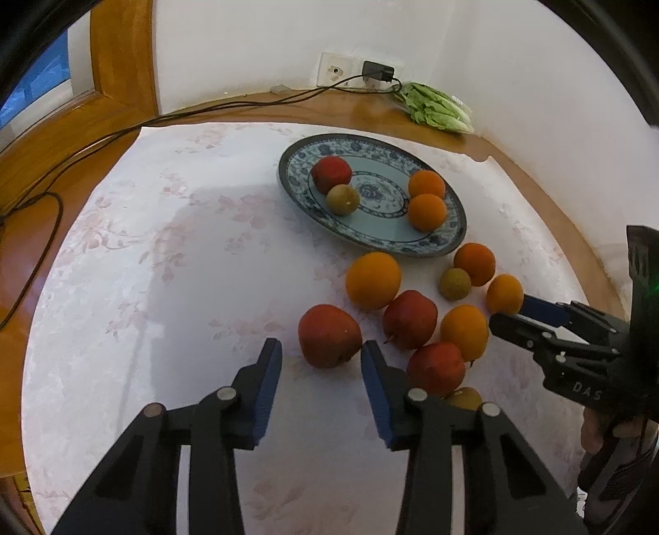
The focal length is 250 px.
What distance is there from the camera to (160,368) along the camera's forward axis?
0.364 feet

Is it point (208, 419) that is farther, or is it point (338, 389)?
point (338, 389)

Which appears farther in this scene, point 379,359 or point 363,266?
point 363,266

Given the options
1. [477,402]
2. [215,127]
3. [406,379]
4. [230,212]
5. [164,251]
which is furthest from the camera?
[215,127]

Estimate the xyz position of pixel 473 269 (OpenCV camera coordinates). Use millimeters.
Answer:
(114, -8, 163)

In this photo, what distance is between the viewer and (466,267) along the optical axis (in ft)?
0.54

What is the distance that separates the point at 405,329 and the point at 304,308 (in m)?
0.06

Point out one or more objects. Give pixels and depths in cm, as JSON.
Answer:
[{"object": "blue-patterned plate", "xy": [445, 241], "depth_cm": 18.5}, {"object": "red apple", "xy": [330, 336], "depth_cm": 11.3}, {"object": "orange", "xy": [505, 294], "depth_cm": 15.3}, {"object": "floral cloth", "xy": [165, 268], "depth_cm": 14.4}, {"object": "brown-green fruit", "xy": [343, 200], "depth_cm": 17.4}]

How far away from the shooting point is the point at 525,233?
248mm

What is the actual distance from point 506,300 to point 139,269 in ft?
0.86

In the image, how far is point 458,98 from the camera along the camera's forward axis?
0.52 m

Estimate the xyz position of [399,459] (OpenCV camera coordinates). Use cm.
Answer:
(4.3, 9.5, 10.6)

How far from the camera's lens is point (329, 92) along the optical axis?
1.411ft

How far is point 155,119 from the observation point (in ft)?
0.92

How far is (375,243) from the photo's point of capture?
6.76 inches

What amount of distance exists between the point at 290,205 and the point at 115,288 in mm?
145

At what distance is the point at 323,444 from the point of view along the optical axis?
107 millimetres

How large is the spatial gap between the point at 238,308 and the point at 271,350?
4.6 centimetres
